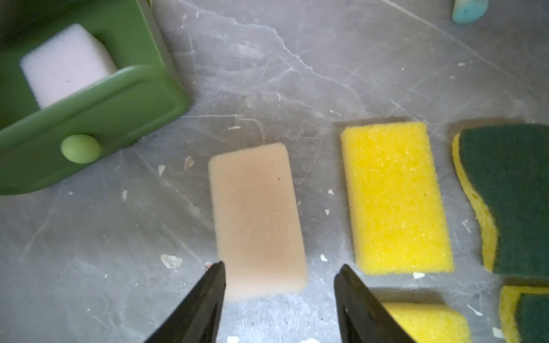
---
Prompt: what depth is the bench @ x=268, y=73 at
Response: 20.9 centimeters

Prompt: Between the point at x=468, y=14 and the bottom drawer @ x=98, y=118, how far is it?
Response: 36.1 centimeters

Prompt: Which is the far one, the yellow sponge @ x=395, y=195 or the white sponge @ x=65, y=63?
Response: the white sponge

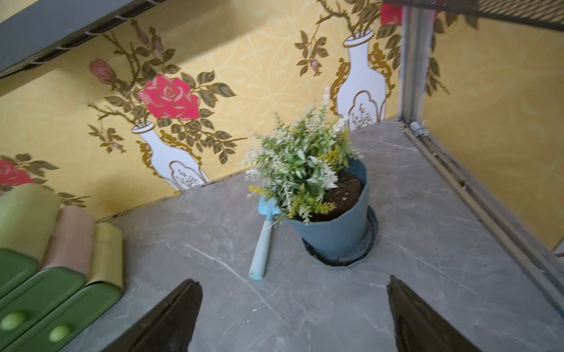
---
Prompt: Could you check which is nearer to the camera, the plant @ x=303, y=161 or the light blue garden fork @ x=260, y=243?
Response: the plant

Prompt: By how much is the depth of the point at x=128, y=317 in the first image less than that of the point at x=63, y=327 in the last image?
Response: 20.2 centimeters

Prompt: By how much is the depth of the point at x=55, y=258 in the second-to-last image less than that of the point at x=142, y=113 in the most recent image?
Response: 31.1 centimeters

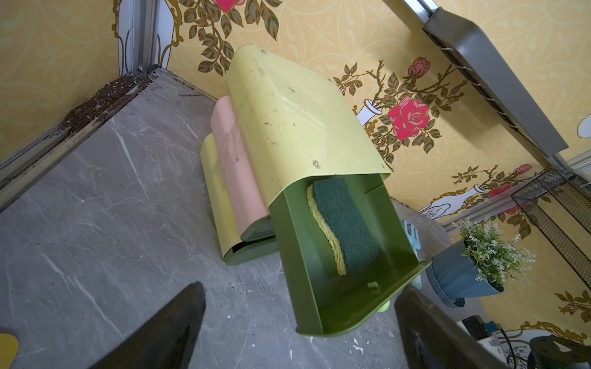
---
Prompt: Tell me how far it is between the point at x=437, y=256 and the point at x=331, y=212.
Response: 55.3 centimeters

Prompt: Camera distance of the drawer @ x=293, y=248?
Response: 18.4 centimeters

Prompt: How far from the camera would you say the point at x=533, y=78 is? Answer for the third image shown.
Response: 50.4 centimeters

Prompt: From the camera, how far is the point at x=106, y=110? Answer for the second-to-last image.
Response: 48.8 centimeters

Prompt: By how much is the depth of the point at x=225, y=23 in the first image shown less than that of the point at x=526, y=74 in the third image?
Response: 27.1 centimeters

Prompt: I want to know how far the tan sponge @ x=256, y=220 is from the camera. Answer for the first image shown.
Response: 16.0 centimeters

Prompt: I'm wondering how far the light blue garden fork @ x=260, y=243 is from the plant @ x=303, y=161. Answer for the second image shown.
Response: 21.4 centimeters

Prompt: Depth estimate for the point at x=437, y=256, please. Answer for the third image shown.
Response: 61.8 centimeters

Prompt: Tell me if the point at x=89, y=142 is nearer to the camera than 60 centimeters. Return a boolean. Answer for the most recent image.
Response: true

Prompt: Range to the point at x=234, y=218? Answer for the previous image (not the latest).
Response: 48.0 centimeters

